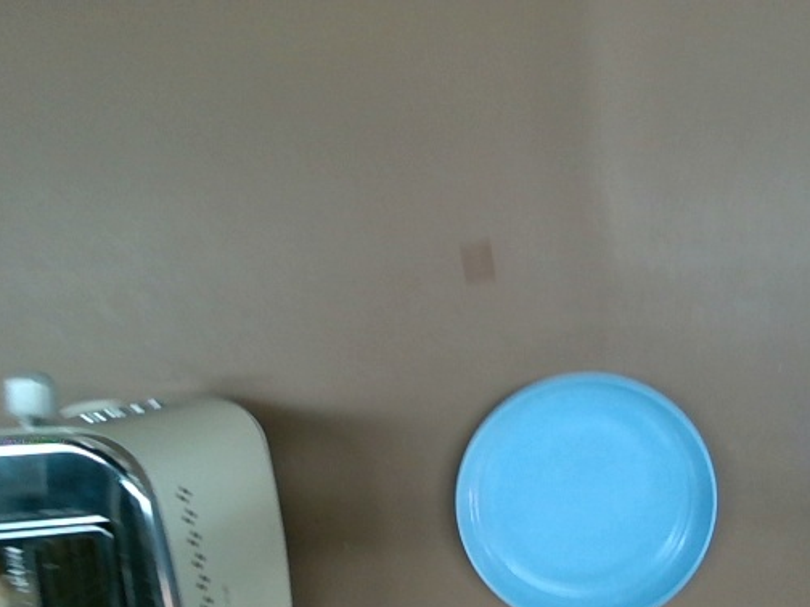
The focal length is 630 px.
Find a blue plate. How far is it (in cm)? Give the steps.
Pixel: (587, 497)
Endpoints: (457, 500), (715, 500)
Size in pixels = 715 − 457 = 258 px
True size ≈ 19.8 cm
Distance = focal length × true size ÷ size in pixels = 630 × 19.8 ÷ 258 = 48.3 cm
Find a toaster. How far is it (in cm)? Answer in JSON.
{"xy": [122, 522], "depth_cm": 31.8}
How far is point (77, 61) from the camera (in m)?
0.469
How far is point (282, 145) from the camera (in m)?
0.473
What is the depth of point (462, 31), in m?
0.462
